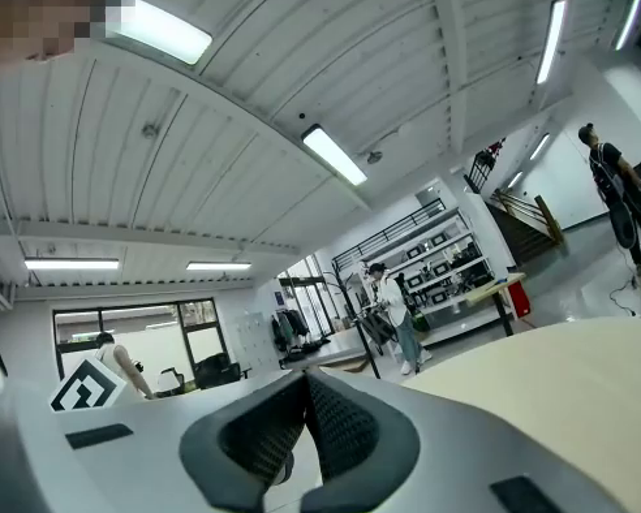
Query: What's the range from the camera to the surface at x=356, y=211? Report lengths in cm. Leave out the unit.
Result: 441
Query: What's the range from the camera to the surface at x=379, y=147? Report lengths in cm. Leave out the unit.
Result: 290
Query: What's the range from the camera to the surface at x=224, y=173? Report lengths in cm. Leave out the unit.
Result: 222
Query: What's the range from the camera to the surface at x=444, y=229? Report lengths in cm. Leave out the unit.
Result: 306
